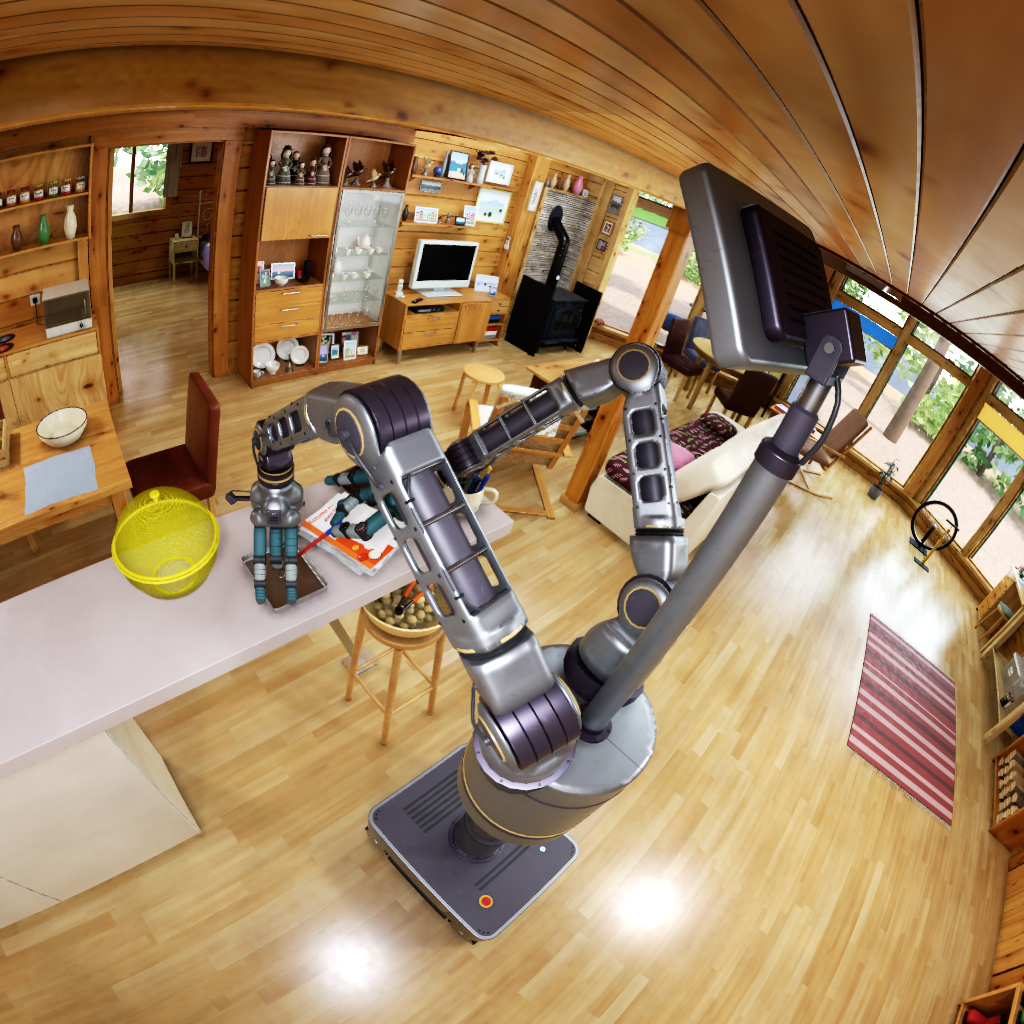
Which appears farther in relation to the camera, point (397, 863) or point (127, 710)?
point (397, 863)

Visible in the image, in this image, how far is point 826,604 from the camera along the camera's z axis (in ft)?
12.05

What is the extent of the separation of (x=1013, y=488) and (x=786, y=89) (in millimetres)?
7219

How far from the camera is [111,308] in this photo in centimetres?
287.4

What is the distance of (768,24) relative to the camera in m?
0.23

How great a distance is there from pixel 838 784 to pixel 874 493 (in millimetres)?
4915

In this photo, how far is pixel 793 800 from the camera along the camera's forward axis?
2.21m

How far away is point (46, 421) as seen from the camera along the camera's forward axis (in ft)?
5.71

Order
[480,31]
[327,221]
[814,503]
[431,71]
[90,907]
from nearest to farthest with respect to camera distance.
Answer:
1. [480,31]
2. [431,71]
3. [90,907]
4. [327,221]
5. [814,503]

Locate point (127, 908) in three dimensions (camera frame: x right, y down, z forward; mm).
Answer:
(-1426, 1470, 1095)

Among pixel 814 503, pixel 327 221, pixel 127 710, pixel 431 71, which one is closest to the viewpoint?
pixel 127 710

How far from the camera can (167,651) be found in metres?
0.95

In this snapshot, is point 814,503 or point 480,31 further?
point 814,503

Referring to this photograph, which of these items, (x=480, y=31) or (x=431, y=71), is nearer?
(x=480, y=31)

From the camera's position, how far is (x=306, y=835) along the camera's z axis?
5.285 ft

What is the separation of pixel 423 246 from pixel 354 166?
3.671 feet

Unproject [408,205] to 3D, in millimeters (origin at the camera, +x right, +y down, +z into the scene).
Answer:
(-946, -2802, 4034)

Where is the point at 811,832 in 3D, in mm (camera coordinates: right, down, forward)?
(1626, 1740, 2060)

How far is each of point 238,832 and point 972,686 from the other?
583.8 centimetres

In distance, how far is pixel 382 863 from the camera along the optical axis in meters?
1.62

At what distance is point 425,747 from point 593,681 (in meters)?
1.41

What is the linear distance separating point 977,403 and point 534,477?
6.25 meters

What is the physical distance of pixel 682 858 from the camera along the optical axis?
6.182 ft
